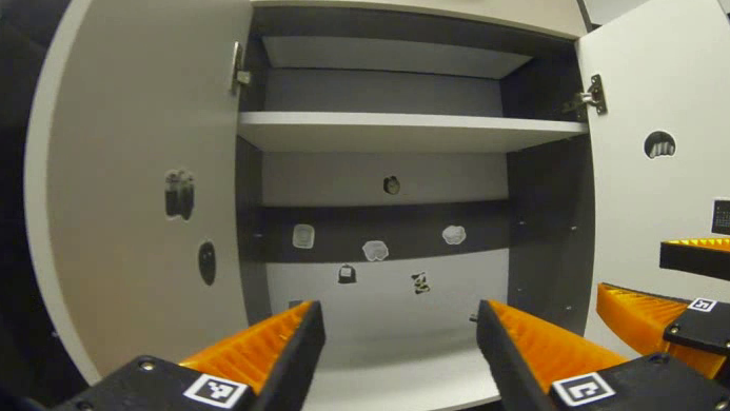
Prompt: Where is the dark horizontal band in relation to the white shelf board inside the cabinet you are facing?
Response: The dark band is below the white shelf board, across the back of the cabinet.

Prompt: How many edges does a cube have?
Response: Twelve edges

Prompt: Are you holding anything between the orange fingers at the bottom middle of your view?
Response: No, there is nothing held between those orange fingers.

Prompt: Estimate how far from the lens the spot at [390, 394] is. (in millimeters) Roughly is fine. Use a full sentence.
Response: Measured from the camera, the spot at [390, 394] is 431 mm away.

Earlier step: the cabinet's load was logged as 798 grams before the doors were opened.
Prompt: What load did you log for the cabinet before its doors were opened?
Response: 798 grams

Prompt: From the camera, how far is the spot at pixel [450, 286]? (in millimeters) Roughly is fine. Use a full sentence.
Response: The spot at pixel [450, 286] is at a depth of 567 mm.

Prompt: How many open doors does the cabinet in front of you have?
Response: The cabinet has two open doors.

